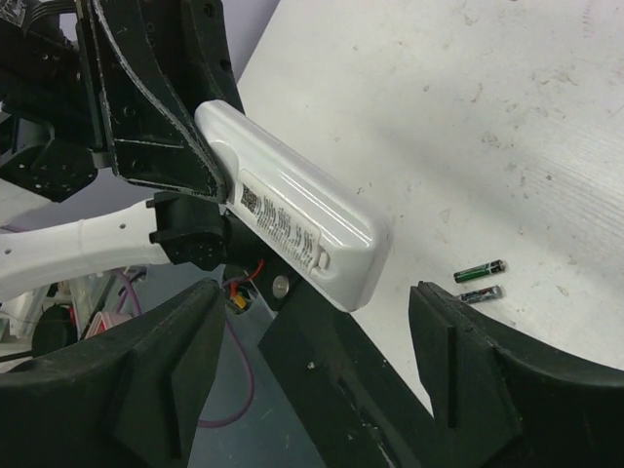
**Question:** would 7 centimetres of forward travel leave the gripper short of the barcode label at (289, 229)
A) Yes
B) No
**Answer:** B

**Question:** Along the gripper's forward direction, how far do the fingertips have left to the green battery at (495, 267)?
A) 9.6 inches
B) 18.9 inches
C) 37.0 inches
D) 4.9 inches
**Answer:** D

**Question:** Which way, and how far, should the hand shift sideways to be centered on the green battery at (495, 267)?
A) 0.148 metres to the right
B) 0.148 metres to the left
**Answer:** A

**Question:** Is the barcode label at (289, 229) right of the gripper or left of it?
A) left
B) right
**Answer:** A

